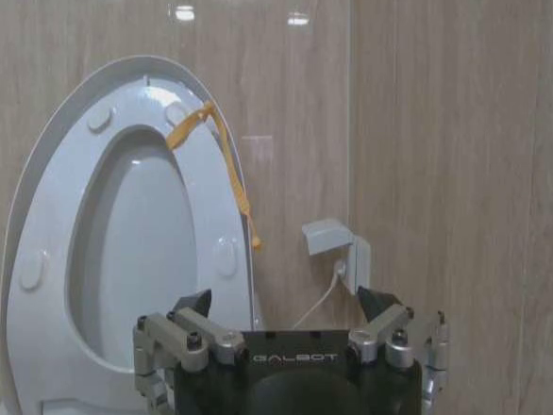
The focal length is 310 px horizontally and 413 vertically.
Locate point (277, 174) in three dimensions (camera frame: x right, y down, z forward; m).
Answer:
(0.003, -0.071, 0.840)

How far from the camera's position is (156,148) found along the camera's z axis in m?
0.55

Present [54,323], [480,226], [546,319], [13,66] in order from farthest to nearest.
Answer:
[13,66], [54,323], [480,226], [546,319]

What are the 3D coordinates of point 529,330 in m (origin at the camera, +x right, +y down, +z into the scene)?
(0.277, 0.101, 0.329)

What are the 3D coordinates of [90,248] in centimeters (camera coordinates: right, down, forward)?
(-32.0, 5.2, 51.2)

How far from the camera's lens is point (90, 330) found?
1.618 feet

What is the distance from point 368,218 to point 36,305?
2.185 ft

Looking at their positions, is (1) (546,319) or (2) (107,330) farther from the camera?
(2) (107,330)

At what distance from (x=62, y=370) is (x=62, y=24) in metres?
0.64

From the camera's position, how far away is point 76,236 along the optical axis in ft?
1.61

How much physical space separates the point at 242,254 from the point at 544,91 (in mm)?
408

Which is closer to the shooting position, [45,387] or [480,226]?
[480,226]

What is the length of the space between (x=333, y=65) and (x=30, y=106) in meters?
0.79

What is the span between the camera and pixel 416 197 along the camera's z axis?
54.3 cm

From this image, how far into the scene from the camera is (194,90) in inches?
22.00

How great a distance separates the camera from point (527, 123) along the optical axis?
331 mm

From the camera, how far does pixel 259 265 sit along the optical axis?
2.737 feet

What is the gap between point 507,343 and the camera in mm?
358

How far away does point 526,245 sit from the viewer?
0.33 meters

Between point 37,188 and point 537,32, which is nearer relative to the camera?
point 537,32

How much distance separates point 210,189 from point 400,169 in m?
0.37

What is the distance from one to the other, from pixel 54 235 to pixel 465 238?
625 mm

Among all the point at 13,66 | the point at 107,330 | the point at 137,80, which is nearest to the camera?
the point at 107,330
